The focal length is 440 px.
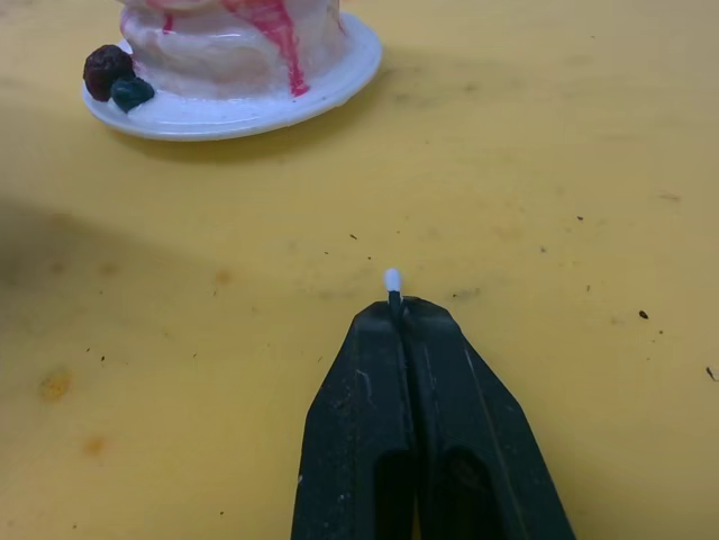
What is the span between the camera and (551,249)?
0.114m

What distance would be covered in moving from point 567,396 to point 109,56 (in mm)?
182

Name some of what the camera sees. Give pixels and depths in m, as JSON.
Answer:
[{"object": "match", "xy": [392, 281], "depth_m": 0.108}]

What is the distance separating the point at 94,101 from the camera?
0.533ft

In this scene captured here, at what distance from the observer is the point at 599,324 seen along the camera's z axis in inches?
3.87

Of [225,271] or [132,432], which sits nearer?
[132,432]

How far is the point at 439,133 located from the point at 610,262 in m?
0.073

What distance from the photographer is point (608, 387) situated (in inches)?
3.47

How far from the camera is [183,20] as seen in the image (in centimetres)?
14.1

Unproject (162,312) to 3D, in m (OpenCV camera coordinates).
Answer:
(-0.048, 0.011, 0.108)

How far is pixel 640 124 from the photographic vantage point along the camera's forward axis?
0.493 ft

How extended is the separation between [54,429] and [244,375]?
4.0cm

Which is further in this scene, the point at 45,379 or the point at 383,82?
the point at 383,82

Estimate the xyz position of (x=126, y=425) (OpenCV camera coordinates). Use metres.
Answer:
(-0.048, 0.032, 0.091)

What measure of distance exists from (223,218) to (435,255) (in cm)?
6.3

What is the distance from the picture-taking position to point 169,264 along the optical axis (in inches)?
4.65

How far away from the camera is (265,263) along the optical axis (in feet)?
0.378

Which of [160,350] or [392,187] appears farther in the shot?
[392,187]
